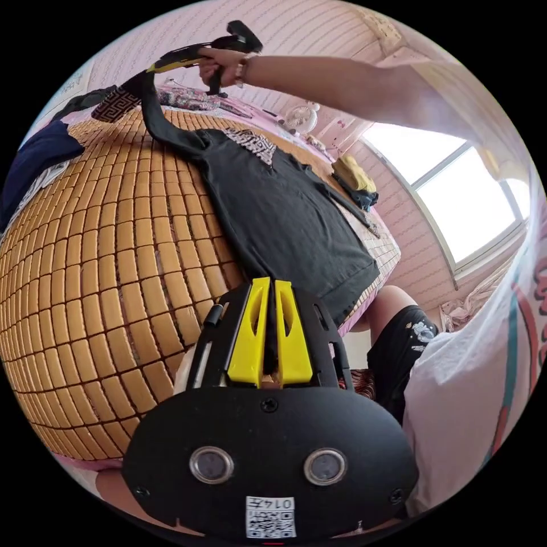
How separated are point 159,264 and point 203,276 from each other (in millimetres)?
49

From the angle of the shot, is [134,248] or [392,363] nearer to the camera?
[134,248]

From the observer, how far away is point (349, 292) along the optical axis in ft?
0.984

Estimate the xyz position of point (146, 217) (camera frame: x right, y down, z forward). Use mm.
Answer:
(-152, -70, 144)

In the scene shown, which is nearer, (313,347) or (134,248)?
(313,347)

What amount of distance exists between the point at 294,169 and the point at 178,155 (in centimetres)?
35.4

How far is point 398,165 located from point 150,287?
213.5cm

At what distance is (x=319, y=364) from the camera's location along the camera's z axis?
0.064 m

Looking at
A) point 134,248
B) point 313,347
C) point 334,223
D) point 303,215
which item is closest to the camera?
point 313,347

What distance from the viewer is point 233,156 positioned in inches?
11.59

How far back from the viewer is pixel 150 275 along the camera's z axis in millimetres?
128

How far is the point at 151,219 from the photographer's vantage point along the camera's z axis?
0.484 feet

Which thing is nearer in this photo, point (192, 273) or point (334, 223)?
point (192, 273)

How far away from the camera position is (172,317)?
0.419 ft

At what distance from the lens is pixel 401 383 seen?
0.223 metres

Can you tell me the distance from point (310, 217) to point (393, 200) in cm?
155.9

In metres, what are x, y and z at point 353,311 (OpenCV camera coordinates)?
(0.152, 0.066, 0.292)

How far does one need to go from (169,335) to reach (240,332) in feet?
0.295

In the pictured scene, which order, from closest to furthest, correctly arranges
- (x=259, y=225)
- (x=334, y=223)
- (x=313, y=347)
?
1. (x=313, y=347)
2. (x=259, y=225)
3. (x=334, y=223)

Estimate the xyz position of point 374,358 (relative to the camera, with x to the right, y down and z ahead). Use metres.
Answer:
(0.248, 0.205, 0.332)

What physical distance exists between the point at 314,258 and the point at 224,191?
0.626 feet

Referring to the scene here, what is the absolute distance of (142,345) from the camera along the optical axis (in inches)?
3.97

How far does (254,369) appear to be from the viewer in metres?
0.062
